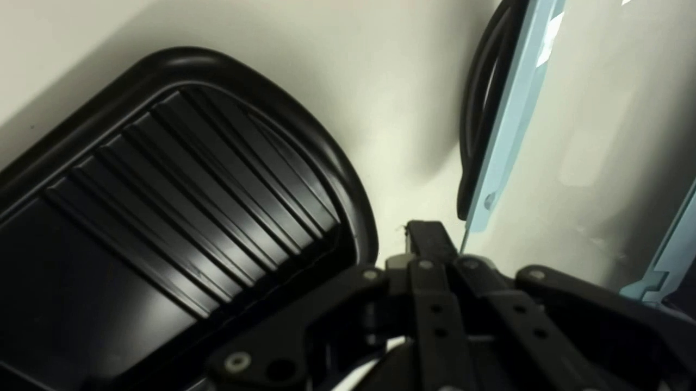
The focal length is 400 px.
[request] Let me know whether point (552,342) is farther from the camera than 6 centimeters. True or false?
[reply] true
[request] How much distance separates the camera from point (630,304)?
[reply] Its depth is about 10.6 centimeters.
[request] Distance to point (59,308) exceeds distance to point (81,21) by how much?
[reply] Depth difference is 5.6 centimeters.
